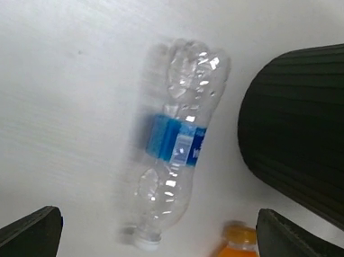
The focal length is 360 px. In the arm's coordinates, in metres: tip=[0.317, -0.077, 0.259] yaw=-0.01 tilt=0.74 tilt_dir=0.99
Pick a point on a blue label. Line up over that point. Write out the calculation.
Blue label: pixel (174, 140)
Going straight down, the gripper lands at: (60, 133)
Offset right in the image: about 0.100 m
Offset up in the image: about -0.006 m
Image right, in the arm's axes = (cos(yaw), sin(yaw)) = (cos(-0.01), sin(-0.01)) = (1.000, -0.010)
Image up, in the arm's axes = (-sin(yaw), cos(yaw)) = (0.010, 1.000)
Move = offset right * image right + offset up * image up = 0.100 * (1.000, -0.010) + (-0.006) * (0.010, 1.000) = (0.100, -0.007) m
Goal = tip + move = (0.317, -0.077) + (0.100, -0.007) = (0.417, -0.084) m
Length of the move = sqrt(0.100^2 + (-0.007)^2) = 0.100 m
Lined up already (within 0.02 m)? 0.100 >= 0.02, so no
